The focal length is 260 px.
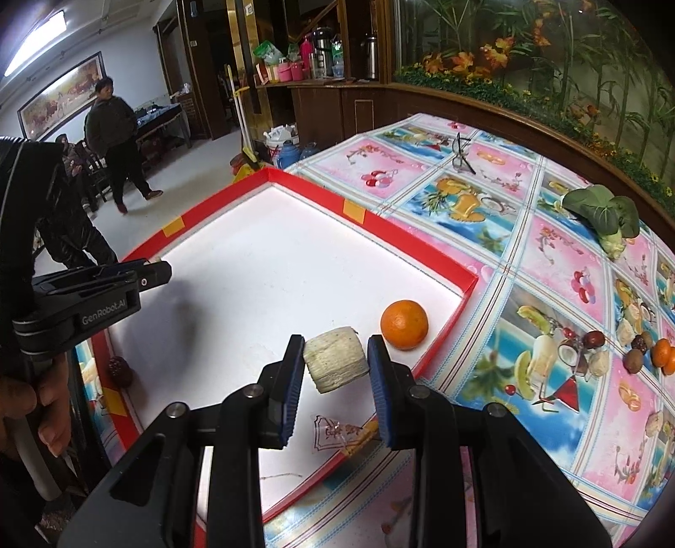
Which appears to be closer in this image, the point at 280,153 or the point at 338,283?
the point at 338,283

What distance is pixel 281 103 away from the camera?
1.571 metres

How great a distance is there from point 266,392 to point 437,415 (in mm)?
52

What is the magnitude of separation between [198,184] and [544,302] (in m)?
2.394

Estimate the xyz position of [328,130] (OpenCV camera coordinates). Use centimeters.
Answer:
(-3.6, -82.6, 128.9)

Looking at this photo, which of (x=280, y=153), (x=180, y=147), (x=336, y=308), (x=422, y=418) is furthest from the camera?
(x=180, y=147)

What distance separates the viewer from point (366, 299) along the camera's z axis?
0.184m

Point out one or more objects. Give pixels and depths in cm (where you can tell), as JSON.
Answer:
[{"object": "round orange", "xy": [404, 325], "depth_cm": 14.6}, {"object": "dark red berry-like fruit", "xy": [120, 371], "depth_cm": 13.5}, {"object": "pale ridged cylinder", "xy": [336, 365], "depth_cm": 10.3}, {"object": "patterned tablecloth", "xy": [527, 261], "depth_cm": 20.2}, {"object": "leafy green vegetable", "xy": [608, 217]}]

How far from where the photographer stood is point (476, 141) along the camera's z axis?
0.365m

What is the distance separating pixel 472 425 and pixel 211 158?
114.57 inches

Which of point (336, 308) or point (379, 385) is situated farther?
point (336, 308)

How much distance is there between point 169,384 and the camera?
144mm

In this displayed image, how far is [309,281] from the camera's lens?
196mm

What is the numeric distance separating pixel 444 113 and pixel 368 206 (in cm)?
103.9

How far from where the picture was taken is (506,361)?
14.7 centimetres

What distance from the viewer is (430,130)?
40.9 cm

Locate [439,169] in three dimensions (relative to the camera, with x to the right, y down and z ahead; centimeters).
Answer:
(14.7, -15.1, 31.9)

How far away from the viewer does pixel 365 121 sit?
1.181 meters
